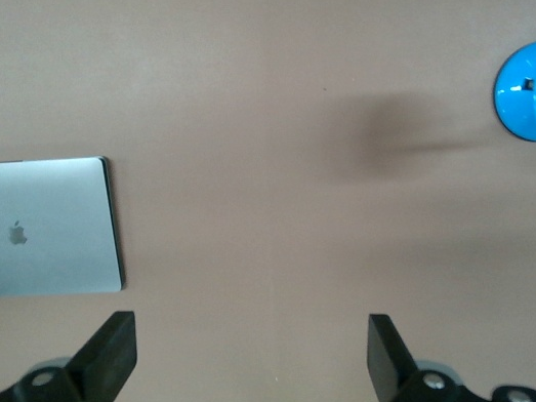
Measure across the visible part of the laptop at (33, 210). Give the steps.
True size ~ 21.3 cm
Edge pixels: (31, 161), (37, 295)
Size in the image = sqrt((37 - 31)**2 + (295 - 161)**2) = 134 px
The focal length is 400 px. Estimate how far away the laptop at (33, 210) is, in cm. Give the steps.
Depth = focal length * true size / size in the image = 400 * 21.3 / 134 = 63.6 cm
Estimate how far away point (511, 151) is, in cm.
57.5
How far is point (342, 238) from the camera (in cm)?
60.1
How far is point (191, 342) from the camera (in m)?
0.63
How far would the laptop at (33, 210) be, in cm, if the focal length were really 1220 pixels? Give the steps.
Depth = focal length * true size / size in the image = 1220 * 21.3 / 134 = 193.9 cm
